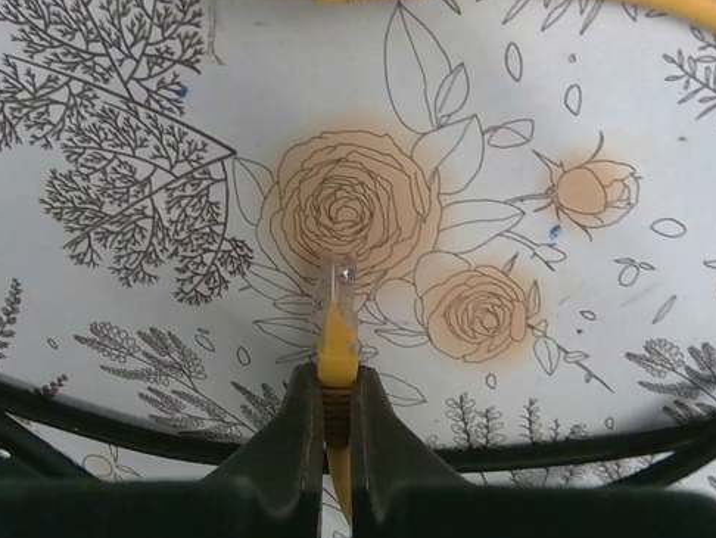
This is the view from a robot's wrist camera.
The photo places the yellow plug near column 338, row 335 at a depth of 12.8 cm.
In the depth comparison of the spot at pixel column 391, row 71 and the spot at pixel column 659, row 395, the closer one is the spot at pixel column 391, row 71.
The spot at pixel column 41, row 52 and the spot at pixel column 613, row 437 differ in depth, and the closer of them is the spot at pixel column 41, row 52.
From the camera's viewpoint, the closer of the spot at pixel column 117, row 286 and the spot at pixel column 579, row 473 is the spot at pixel column 117, row 286.
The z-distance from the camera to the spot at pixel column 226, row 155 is 12.9 cm.
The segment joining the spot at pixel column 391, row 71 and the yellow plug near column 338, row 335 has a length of 5.7 cm.
